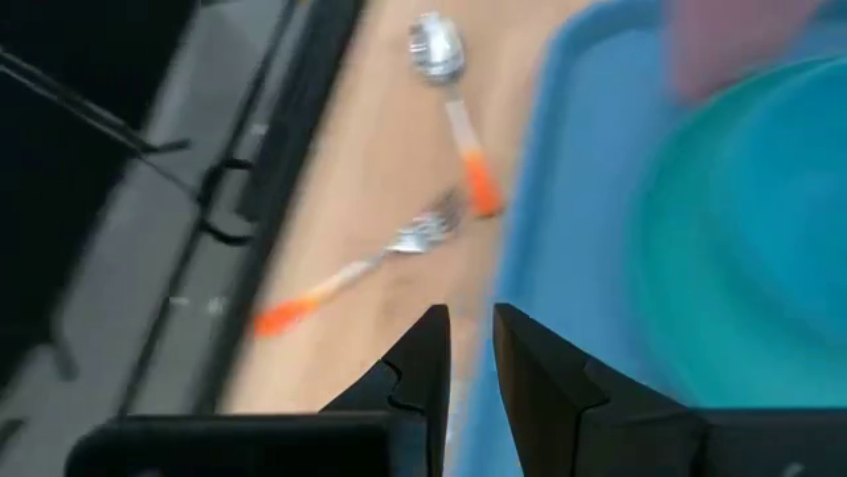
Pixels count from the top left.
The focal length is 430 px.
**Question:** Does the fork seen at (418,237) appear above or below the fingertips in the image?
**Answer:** In the image, the fork seen at (418,237) is above the fingertips.

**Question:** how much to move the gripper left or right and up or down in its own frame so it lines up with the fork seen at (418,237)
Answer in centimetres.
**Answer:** Go 1.7 cm to the left and 5.5 cm down.

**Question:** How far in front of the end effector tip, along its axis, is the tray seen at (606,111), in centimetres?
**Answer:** I'd say 23.6 cm.

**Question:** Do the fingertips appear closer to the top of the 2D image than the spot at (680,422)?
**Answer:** Yes.

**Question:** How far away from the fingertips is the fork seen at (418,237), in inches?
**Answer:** About 8.9 in from the fork seen at (418,237).

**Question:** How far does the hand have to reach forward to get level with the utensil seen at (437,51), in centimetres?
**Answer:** 31.2 cm more.

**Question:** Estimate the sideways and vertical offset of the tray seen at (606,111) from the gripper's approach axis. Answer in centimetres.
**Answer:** To center the tray seen at (606,111) on the tool axis, the gripper moves 12.3 cm to the right and 3.9 cm up.

